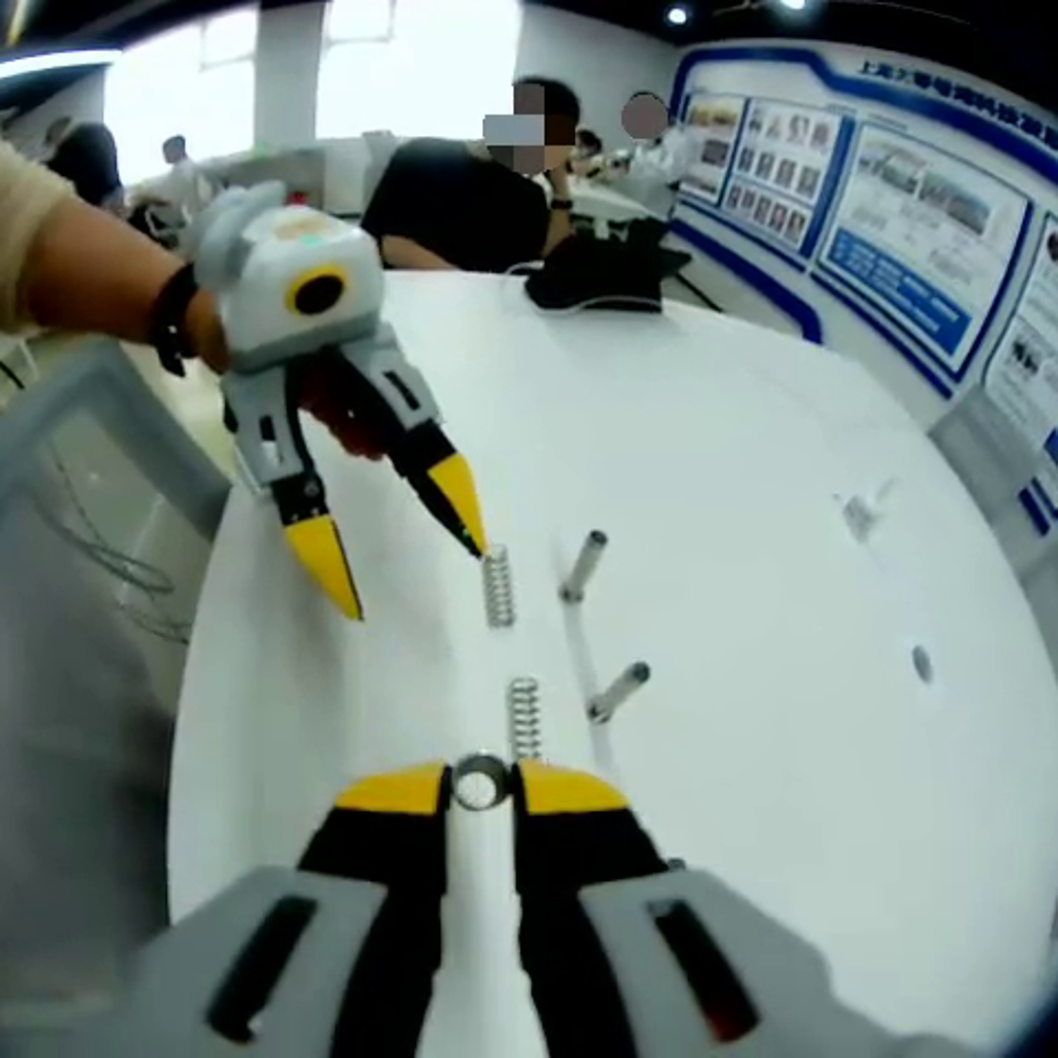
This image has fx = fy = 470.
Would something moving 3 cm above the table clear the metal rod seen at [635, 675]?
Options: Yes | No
No
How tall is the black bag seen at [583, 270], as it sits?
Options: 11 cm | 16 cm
11 cm
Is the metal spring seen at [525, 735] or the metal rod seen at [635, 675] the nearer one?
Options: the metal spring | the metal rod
the metal rod
